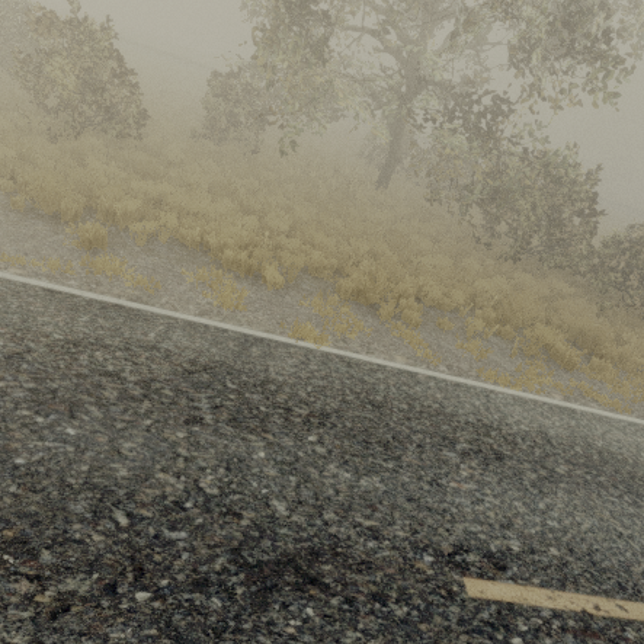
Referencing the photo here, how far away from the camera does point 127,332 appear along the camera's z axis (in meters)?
5.66

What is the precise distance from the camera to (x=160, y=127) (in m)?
15.9

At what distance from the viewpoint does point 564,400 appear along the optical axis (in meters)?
8.29

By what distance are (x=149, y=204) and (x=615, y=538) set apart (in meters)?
10.5

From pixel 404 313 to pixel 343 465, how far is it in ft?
15.9

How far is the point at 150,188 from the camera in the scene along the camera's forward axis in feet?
33.2

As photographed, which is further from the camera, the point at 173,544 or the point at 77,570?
the point at 173,544

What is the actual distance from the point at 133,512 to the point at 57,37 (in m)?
12.0

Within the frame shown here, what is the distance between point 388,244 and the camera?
12.5 meters

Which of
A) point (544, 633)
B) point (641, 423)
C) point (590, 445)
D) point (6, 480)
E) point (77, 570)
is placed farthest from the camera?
point (641, 423)

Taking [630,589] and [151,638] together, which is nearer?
[151,638]

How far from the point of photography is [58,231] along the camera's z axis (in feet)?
25.7

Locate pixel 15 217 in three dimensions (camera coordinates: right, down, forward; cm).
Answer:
(-527, -177, 780)

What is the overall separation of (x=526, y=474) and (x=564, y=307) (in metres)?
7.86

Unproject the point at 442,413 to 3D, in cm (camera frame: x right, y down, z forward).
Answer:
(161, 126, 633)

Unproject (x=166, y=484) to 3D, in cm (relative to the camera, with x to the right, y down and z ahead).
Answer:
(-135, 141, 385)

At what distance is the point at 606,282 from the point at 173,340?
13737 mm

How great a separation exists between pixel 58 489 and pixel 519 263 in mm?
14461

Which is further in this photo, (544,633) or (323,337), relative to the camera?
(323,337)

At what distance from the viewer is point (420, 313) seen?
29.7 feet

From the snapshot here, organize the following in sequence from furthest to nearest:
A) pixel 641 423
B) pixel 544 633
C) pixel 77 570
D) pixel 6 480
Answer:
pixel 641 423 > pixel 544 633 > pixel 6 480 > pixel 77 570

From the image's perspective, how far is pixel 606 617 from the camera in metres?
4.17
